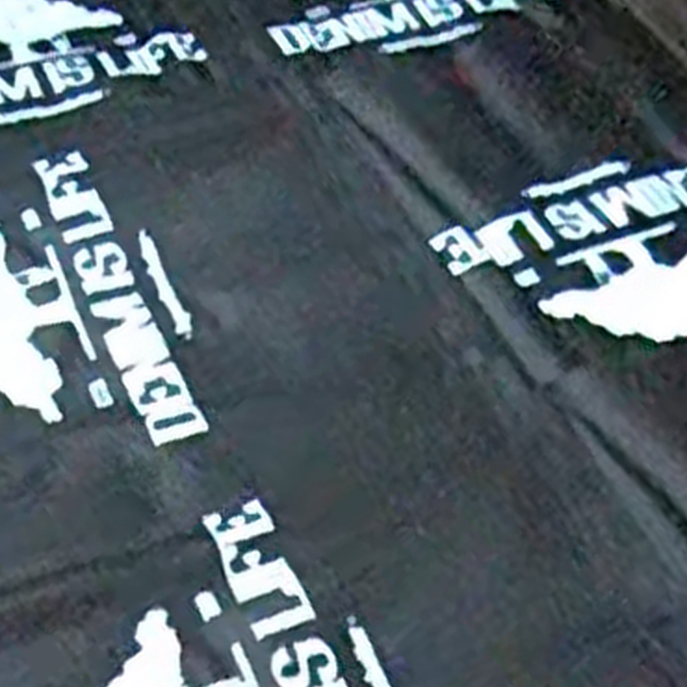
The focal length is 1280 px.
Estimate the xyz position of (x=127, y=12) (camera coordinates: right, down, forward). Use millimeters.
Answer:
(-147, -226, 857)

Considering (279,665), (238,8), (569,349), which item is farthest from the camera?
(238,8)

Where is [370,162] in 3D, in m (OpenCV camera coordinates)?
(0.016, -0.111, 0.786)

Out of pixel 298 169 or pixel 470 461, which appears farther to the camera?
pixel 298 169

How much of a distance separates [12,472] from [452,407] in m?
0.22

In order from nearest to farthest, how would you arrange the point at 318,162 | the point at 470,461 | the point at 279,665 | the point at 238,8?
the point at 279,665, the point at 470,461, the point at 318,162, the point at 238,8

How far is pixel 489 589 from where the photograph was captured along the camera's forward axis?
23.50 inches

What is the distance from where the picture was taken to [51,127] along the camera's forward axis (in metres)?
0.79

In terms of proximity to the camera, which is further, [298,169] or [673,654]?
[298,169]

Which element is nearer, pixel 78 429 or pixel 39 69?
pixel 78 429

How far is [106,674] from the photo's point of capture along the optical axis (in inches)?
21.70

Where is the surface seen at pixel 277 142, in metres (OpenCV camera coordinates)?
(-0.041, -0.126, 0.795)

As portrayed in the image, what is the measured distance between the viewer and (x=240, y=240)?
2.401 feet

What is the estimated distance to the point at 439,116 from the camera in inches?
32.60

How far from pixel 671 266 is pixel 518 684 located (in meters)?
0.30

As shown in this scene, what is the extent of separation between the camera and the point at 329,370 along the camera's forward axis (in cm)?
67.2

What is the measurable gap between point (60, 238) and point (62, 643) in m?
0.25

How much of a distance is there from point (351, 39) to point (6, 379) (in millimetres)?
364

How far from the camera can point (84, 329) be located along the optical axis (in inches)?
26.92

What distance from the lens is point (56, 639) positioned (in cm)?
55.9

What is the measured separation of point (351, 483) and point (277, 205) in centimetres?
19.9

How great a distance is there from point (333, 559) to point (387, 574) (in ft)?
0.08

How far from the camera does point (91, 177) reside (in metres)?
0.75
